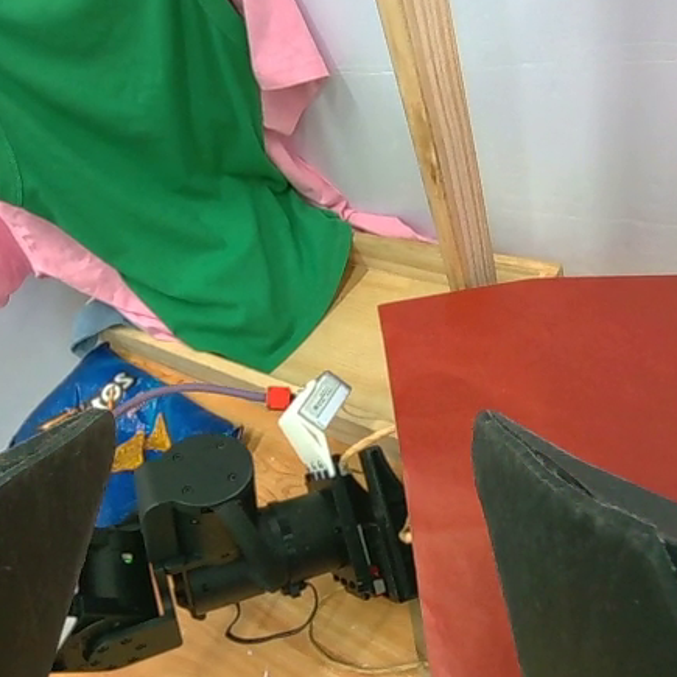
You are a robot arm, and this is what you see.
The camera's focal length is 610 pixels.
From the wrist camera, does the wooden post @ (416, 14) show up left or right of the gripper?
right
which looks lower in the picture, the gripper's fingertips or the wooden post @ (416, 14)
the gripper's fingertips
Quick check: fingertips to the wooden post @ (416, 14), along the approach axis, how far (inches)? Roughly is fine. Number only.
11
